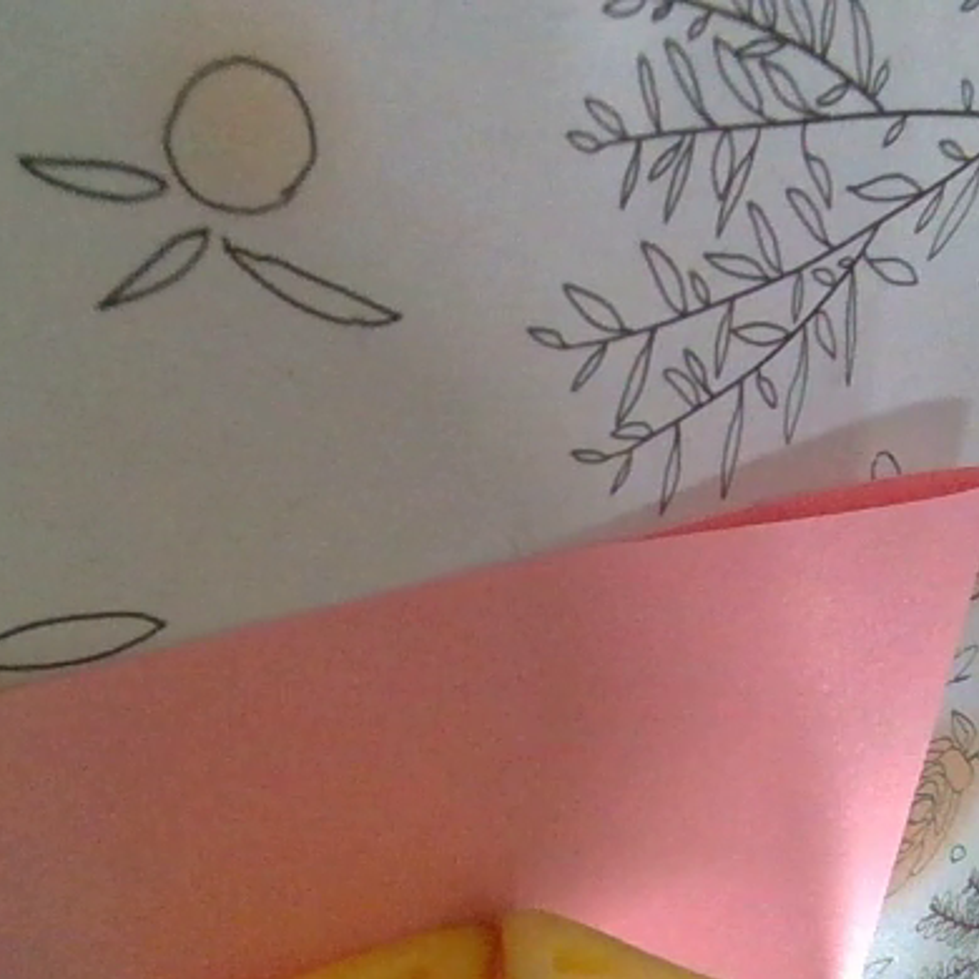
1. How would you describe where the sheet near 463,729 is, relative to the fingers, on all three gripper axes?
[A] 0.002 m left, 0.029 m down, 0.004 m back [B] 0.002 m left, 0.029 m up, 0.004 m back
[B] 0.002 m left, 0.029 m up, 0.004 m back
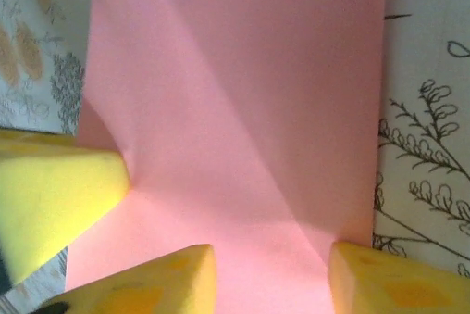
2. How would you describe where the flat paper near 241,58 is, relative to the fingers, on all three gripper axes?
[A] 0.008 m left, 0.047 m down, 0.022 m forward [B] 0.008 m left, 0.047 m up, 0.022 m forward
[B] 0.008 m left, 0.047 m up, 0.022 m forward
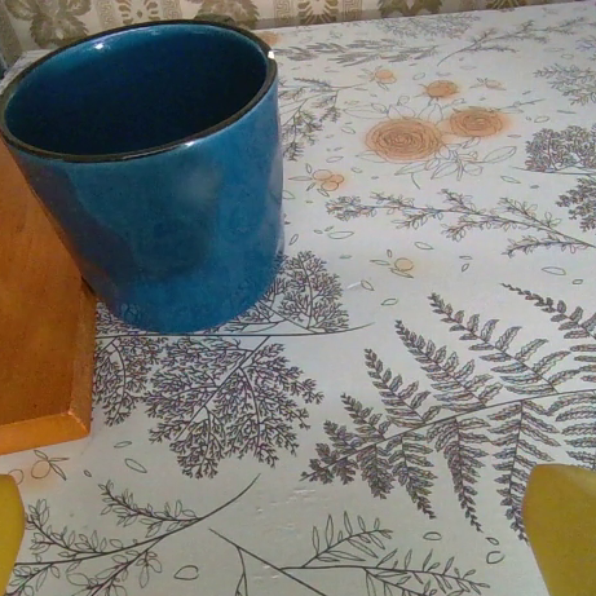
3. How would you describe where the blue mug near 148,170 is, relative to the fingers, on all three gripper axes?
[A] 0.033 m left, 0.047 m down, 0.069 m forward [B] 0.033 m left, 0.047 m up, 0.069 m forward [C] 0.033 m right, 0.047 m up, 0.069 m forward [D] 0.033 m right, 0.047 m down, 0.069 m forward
[B] 0.033 m left, 0.047 m up, 0.069 m forward
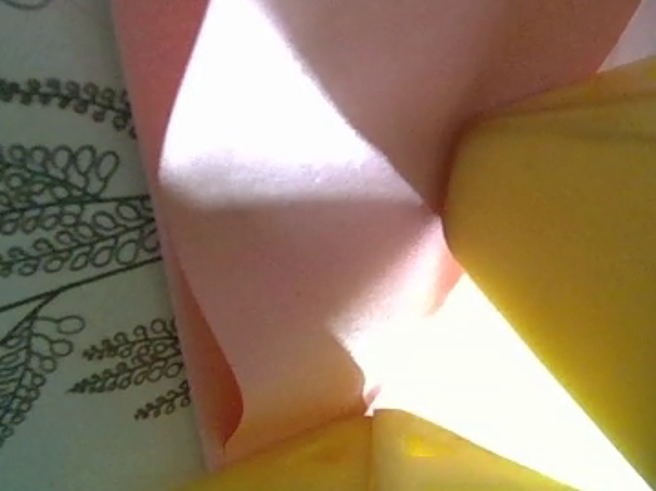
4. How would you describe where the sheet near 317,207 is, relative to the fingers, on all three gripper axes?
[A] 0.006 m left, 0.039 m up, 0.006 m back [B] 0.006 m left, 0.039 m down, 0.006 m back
[A] 0.006 m left, 0.039 m up, 0.006 m back
